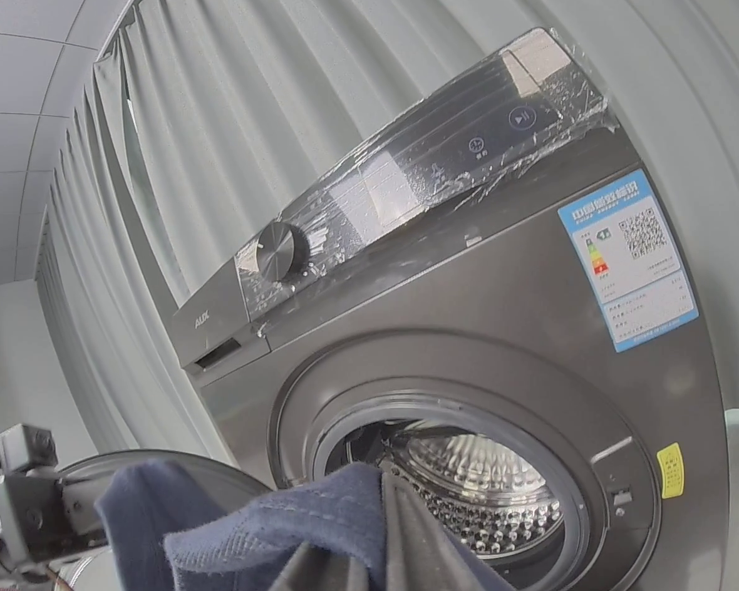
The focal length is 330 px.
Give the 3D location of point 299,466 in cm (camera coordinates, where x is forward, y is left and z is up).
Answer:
(39.7, 9.4, -22.8)

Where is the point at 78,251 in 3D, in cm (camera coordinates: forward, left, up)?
(154.8, 175.9, 27.9)

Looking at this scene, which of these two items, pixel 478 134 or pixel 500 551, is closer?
pixel 478 134

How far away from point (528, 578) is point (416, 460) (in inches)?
15.72

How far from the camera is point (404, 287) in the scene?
26.4 centimetres

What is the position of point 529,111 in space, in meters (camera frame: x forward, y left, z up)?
(0.190, -0.108, 0.125)

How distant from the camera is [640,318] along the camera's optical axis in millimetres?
185

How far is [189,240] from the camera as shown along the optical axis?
3.975 ft

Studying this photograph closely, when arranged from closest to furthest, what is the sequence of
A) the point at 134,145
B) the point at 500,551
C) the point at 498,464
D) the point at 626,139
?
the point at 626,139
the point at 500,551
the point at 498,464
the point at 134,145

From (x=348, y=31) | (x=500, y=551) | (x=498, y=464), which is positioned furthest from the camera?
(x=348, y=31)

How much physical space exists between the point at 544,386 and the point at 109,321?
2045 millimetres

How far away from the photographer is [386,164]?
0.25 meters

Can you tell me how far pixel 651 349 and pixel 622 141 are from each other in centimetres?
14.5

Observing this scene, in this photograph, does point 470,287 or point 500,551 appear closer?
point 470,287

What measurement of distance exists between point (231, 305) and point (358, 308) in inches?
6.83

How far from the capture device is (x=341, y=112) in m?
0.89

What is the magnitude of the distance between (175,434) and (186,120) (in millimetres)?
1512

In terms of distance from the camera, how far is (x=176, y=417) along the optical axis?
4.751 feet

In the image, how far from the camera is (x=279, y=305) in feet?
1.07

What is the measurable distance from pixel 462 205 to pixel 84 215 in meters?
2.10

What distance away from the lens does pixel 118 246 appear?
134.0cm

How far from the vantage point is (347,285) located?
28.9 cm

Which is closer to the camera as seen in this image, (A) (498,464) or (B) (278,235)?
(B) (278,235)
